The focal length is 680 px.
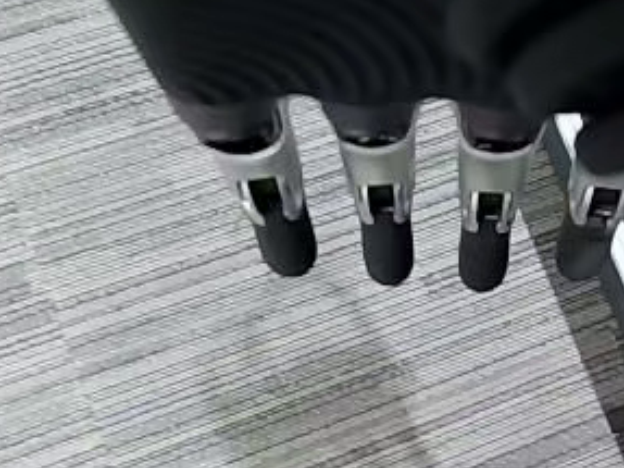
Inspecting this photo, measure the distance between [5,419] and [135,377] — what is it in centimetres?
11.3

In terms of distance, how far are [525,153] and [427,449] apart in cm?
49.7

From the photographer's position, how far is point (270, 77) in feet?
0.31

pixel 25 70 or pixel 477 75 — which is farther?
pixel 25 70

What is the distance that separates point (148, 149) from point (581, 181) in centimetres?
62.4

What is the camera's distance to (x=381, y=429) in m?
0.61

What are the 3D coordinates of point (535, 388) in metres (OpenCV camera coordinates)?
(0.207, 0.141, 0.603)

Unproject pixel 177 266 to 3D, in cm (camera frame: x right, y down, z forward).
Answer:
(-12.0, 3.4, 68.1)

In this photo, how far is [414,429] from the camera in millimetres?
604

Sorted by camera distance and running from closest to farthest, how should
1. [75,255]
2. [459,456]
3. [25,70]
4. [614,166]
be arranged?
[614,166] → [459,456] → [75,255] → [25,70]

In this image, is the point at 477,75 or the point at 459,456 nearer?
the point at 477,75

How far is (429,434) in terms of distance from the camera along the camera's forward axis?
60.1 cm

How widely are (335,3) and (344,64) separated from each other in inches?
0.45

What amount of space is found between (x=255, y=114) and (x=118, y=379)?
579 mm

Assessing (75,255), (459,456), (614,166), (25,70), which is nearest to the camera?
(614,166)

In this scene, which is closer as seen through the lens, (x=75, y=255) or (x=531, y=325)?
(x=531, y=325)

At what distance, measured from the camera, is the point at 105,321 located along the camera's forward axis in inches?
26.43

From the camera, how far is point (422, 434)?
0.60 meters

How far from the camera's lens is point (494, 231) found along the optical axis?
17.8cm

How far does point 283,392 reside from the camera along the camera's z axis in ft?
2.07

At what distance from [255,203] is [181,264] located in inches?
20.95

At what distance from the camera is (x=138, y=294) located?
676mm

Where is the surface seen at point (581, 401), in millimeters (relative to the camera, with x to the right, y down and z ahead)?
(251, 153, 594)
